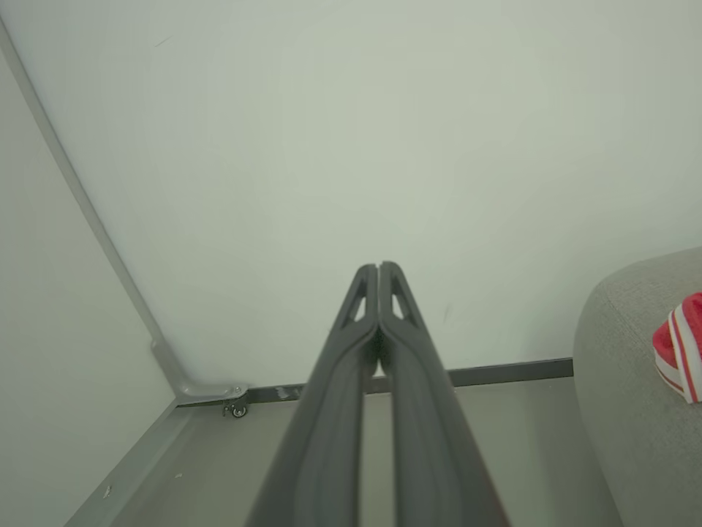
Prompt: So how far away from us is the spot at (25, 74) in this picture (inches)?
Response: Roughly 30.8in

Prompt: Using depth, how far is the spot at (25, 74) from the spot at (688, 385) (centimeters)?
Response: Roughly 118.3cm

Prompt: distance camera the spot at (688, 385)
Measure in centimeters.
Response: Roughly 26.4cm

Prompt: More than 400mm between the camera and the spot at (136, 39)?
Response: Yes

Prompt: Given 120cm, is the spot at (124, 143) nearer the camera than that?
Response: Yes

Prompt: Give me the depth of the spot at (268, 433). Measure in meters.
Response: Roughly 0.875m

